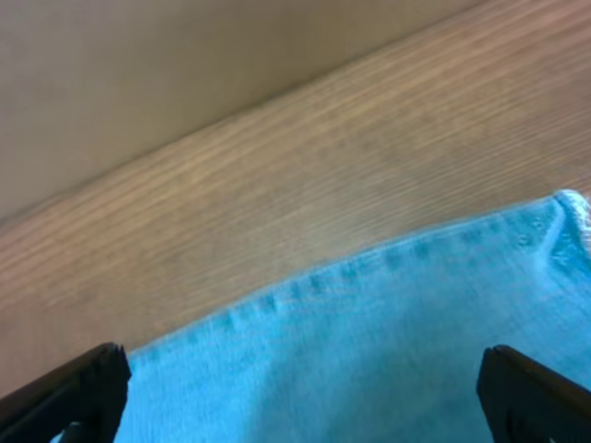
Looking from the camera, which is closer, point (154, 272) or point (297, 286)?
point (297, 286)

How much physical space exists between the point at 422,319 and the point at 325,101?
0.486ft

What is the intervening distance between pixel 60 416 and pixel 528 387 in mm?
86

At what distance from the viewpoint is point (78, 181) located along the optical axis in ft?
0.92

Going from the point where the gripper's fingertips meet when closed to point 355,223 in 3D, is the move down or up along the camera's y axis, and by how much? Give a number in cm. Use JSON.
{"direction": "up", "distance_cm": 3.3}

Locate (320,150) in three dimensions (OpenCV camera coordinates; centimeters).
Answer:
(1.6, -4.5, 25.1)

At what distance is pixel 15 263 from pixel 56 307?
0.159 ft

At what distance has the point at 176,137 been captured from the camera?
0.28m

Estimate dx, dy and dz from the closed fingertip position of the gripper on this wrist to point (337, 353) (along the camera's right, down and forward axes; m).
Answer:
(0.021, 0.036, 0.118)

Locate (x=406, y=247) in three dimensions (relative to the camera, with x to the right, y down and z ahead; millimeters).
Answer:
(62, 15, 222)

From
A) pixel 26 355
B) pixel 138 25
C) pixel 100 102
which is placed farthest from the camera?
pixel 26 355

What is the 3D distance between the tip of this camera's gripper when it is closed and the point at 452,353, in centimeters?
13.6

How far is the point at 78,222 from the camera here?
273mm

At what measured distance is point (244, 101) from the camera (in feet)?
0.88

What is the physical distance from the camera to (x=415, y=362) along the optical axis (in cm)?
20.3

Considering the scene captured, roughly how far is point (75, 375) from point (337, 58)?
23.9 centimetres

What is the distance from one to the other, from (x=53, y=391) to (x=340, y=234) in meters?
0.18

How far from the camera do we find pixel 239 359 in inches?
8.74

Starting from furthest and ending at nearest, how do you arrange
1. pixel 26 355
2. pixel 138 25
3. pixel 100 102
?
pixel 26 355, pixel 100 102, pixel 138 25

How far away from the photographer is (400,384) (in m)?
0.20

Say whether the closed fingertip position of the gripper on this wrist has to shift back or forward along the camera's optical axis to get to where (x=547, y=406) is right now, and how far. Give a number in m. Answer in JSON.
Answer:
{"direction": "back", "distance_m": 0.026}

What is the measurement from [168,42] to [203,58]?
22 millimetres

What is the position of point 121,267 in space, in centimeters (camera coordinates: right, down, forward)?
(-11.0, 2.9, 25.5)

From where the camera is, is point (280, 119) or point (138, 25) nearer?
point (138, 25)

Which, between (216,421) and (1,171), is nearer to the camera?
(216,421)

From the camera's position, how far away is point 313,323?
220mm

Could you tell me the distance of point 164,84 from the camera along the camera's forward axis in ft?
0.77
